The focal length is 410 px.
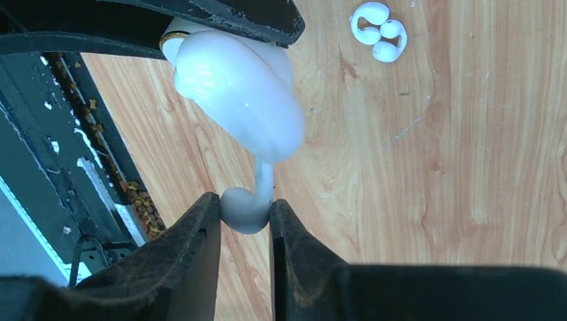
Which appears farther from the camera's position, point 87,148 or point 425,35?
point 87,148

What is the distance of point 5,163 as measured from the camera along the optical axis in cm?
39.3

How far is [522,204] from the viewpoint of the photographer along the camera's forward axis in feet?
1.164

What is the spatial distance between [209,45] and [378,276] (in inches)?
3.65

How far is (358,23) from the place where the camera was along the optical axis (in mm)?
278

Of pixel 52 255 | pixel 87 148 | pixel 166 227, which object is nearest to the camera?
pixel 87 148

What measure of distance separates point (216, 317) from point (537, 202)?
1.194 feet

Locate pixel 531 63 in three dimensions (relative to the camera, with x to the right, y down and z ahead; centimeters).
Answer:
(16.8, -6.6, 28.7)

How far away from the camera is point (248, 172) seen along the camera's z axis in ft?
1.206

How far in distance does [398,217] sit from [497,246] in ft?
0.310

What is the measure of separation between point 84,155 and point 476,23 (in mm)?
343

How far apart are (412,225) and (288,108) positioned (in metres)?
0.289

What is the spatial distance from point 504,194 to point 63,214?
42.2cm

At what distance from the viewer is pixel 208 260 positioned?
12.7cm

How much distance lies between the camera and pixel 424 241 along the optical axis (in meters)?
0.391

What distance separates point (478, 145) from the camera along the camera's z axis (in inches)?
12.86

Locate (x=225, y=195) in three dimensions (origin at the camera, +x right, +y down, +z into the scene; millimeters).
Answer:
(-20, 12, 144)

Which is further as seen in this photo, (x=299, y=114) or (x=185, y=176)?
(x=185, y=176)

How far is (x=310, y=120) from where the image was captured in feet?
1.086

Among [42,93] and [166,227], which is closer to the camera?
[42,93]

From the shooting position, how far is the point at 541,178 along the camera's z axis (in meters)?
0.338

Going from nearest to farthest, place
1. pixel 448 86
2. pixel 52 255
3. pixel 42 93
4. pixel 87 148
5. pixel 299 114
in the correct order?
pixel 299 114 < pixel 448 86 < pixel 42 93 < pixel 87 148 < pixel 52 255

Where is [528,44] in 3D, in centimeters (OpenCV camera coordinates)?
(16.2, -7.7, 28.0)
